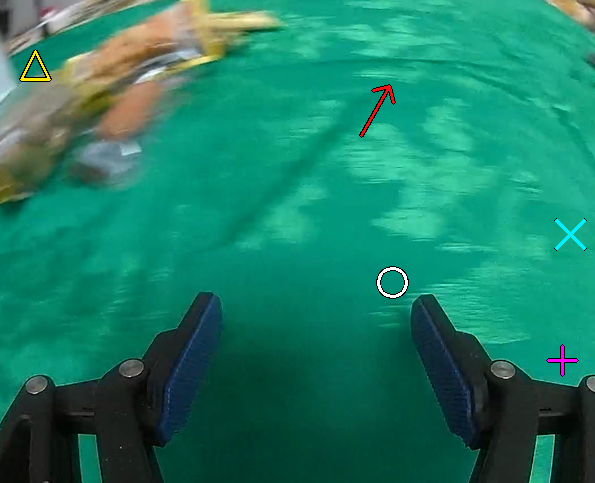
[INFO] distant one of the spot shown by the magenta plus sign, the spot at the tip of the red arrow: spot at the tip of the red arrow
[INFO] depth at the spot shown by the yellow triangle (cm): 40.9
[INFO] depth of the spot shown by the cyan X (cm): 14.6
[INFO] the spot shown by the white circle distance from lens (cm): 14.7
